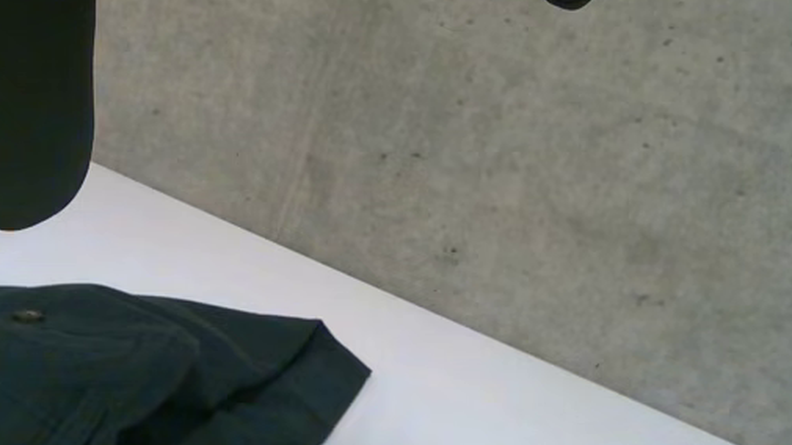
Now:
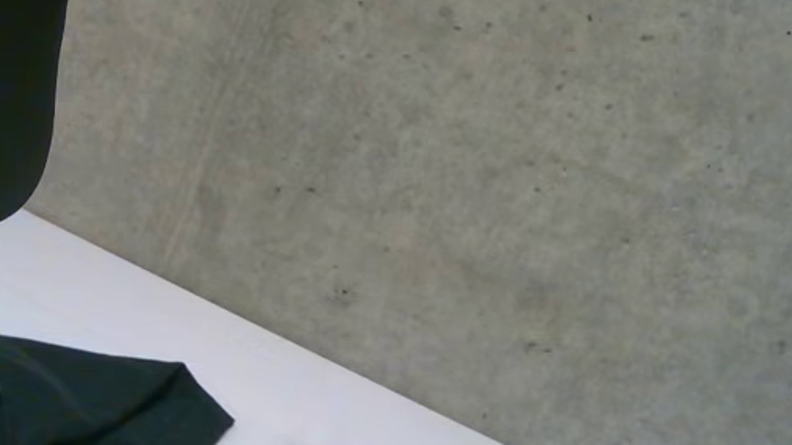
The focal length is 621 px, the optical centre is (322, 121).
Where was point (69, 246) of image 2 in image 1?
[190, 217]
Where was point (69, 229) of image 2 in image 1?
[186, 201]
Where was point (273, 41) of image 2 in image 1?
[373, 13]
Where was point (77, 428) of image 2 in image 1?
[250, 377]
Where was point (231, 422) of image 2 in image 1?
[369, 372]
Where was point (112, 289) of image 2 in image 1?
[235, 254]
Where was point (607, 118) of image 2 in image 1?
[719, 71]
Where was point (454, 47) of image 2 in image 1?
[555, 8]
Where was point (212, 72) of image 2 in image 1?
[314, 46]
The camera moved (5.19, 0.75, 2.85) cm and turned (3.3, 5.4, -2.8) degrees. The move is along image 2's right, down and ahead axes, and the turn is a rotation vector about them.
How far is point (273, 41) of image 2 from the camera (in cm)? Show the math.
In image 1: (373, 13)
Lens distortion: small
With the camera's turn undone = (373, 13) rotated by (-3.3, -5.4, 2.8) degrees = (318, 51)
Shift in x = 318 − 273 = 45 px
Pixels from centre = 318 − 322 = -4 px
Depth = (focal length × move right − pixels from centre × move ahead) / shift = (621 × 5.19 − (-4) × 2.85) / 45 = (3222.99 − (-11.4)) / 45 = 3234.39 / 45 = 71.9 cm
